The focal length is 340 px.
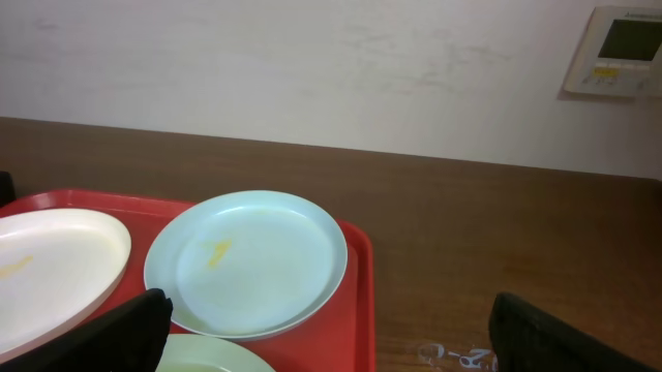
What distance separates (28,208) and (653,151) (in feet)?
3.07

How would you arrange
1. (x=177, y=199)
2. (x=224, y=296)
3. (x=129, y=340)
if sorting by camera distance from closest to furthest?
(x=129, y=340)
(x=224, y=296)
(x=177, y=199)

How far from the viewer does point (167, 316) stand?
9.4 centimetres

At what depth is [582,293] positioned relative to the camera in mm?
342

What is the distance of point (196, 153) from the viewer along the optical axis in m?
0.56

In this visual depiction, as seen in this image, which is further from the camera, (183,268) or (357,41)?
(357,41)

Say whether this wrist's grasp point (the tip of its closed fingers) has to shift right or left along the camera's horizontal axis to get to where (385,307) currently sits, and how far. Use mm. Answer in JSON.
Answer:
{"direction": "right", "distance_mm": 53}

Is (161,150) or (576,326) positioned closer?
(576,326)

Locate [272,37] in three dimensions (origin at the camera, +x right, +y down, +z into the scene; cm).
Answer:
(-9.0, -23.9, 54.4)

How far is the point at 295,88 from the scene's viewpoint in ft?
1.91

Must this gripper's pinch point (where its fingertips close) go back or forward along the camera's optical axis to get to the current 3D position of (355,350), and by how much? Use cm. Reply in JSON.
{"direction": "forward", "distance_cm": 17.2}

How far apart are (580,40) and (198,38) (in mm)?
604

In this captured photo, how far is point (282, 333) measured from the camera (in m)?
0.28

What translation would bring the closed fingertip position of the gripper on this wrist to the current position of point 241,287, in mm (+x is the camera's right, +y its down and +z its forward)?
(-79, 60, 213)

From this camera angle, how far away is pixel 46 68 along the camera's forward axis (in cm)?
60.6

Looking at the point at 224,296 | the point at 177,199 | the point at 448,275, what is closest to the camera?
the point at 224,296

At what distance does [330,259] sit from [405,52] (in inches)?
14.57

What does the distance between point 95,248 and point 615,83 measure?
0.75 meters

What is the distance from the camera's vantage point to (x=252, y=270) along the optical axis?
328 mm

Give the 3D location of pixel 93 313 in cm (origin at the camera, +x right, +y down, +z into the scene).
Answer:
(-19.6, 10.8, 27.8)

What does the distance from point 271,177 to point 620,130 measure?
0.59 metres

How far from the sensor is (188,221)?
0.36 meters

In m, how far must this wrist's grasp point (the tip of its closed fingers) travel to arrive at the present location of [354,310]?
0.22

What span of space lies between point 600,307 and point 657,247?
186 mm

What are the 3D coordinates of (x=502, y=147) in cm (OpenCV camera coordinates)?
(31.4, -6.8, 60.1)

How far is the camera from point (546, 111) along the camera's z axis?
0.56m
